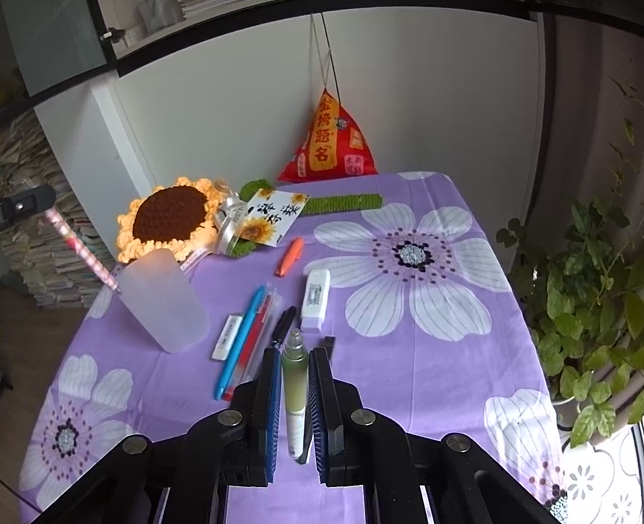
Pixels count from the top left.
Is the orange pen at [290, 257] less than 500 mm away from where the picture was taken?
yep
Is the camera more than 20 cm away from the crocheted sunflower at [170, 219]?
yep
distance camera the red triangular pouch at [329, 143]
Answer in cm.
56.7 cm
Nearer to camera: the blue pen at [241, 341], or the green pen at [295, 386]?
the green pen
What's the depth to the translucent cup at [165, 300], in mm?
269 mm
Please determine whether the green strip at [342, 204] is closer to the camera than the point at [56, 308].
yep
